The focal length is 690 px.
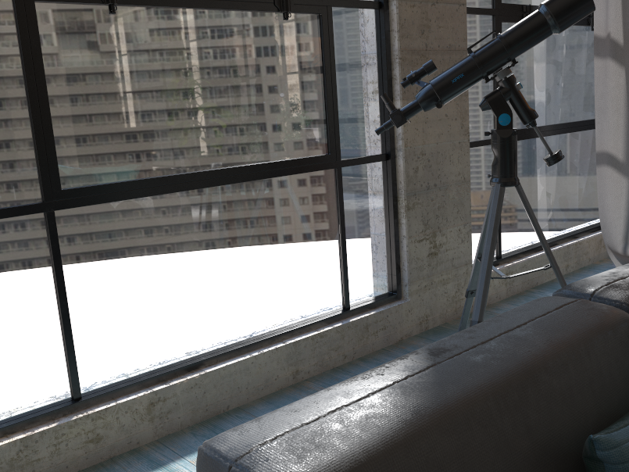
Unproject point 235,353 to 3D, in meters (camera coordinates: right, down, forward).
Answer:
(-0.29, 0.43, 2.54)

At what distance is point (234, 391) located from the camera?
2.50m

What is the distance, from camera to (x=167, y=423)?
2.34m

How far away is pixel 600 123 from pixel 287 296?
85.3 inches

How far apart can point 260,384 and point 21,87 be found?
129 cm

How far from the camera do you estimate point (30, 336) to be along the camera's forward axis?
2.09 metres

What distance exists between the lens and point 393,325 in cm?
302

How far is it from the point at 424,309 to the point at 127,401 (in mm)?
1434

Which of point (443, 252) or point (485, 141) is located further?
point (485, 141)

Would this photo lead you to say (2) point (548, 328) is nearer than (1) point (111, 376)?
Yes

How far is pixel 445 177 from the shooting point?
10.3 feet

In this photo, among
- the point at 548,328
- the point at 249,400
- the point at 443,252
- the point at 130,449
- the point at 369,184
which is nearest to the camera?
the point at 548,328

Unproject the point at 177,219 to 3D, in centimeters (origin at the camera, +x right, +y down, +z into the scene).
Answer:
(-46, -5, 236)

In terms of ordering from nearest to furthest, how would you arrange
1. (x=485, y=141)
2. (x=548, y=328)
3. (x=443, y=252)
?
(x=548, y=328), (x=443, y=252), (x=485, y=141)

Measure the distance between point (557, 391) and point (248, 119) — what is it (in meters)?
1.74

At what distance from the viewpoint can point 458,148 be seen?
3176 millimetres

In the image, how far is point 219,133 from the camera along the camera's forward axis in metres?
2.43

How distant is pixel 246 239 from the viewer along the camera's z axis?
8.38 ft

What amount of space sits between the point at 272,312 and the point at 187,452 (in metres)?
0.65

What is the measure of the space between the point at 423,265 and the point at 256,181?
95 centimetres

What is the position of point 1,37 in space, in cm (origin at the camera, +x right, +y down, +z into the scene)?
(-86, -55, 196)

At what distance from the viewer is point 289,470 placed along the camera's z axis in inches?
29.5

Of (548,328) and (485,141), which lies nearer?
(548,328)
